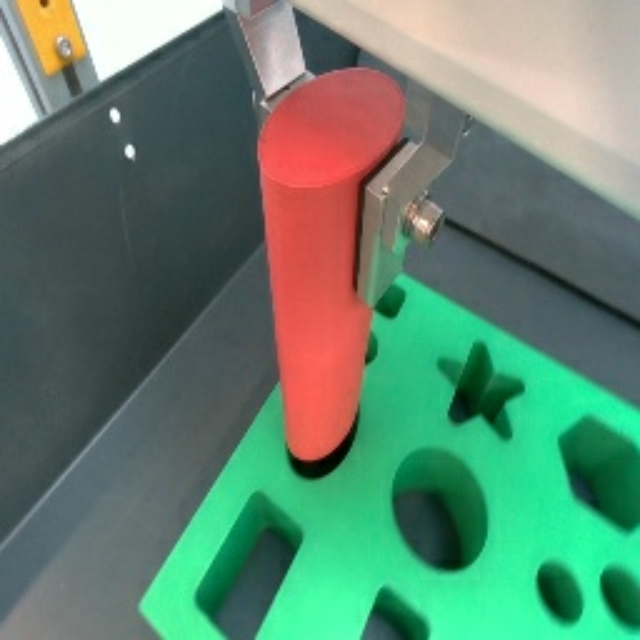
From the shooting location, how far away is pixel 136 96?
0.261 m

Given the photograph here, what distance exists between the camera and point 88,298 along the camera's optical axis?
264mm

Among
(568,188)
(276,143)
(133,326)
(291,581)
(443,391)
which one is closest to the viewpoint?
(276,143)

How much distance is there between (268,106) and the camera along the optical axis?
0.405 feet

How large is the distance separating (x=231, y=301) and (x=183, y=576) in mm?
190

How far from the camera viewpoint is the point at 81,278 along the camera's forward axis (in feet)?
0.844

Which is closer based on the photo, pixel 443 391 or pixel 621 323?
pixel 443 391

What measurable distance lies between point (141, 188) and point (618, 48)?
0.279m

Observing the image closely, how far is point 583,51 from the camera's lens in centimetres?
6.2

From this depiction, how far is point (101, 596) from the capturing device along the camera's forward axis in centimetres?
23.5

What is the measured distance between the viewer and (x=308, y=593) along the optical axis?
192 mm

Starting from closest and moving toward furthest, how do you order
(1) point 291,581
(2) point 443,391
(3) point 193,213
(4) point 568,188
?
(1) point 291,581 < (2) point 443,391 < (3) point 193,213 < (4) point 568,188

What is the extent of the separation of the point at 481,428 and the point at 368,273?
0.510 feet

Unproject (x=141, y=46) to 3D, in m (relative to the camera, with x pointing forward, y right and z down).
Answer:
(0.303, -0.135, -0.161)

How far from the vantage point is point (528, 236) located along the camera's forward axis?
363 mm

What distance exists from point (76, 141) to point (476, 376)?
290mm

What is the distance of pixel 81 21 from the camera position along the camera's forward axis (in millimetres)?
267

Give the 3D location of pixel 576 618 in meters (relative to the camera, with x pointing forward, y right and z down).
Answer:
(0.190, 0.129, 0.110)

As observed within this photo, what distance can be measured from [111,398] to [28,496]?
6.7 centimetres

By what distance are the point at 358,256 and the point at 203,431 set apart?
0.206 meters

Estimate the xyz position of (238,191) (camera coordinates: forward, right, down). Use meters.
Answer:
(0.349, -0.066, -0.086)

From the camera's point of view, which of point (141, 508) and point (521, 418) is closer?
point (521, 418)

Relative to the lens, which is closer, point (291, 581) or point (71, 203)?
point (291, 581)
